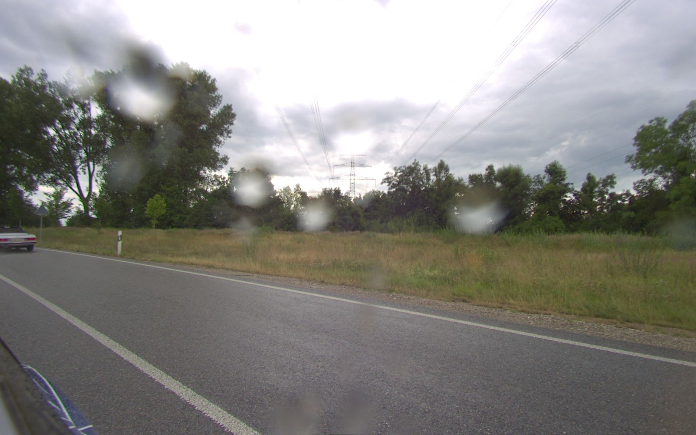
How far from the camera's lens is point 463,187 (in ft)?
163

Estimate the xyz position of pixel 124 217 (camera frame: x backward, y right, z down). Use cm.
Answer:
(-6378, -3838, 17)

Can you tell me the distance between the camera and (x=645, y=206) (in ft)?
124

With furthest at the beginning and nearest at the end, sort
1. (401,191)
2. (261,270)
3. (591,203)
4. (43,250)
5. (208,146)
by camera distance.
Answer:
(208,146), (401,191), (591,203), (43,250), (261,270)

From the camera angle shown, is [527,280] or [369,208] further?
[369,208]

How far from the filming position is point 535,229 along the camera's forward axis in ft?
126

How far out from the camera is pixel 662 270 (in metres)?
9.62

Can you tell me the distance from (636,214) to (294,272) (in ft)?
166

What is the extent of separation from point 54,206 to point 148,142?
22.7 metres

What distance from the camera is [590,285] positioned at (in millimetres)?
8165

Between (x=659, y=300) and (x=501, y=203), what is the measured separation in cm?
4039

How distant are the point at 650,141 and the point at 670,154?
187 centimetres

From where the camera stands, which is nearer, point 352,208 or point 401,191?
point 352,208

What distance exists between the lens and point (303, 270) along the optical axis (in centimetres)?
1132

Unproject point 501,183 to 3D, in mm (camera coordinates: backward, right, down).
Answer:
(-45619, 20040, -4036)

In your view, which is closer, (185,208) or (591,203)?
(591,203)

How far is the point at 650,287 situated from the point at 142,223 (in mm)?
65840

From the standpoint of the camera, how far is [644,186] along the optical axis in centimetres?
3565

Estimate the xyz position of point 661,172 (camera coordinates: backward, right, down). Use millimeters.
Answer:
(-31789, 28056, -3798)

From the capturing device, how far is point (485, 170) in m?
45.0

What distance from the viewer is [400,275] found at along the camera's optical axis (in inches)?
405

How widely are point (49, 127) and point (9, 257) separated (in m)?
67.4

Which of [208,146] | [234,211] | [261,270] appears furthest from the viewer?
[208,146]
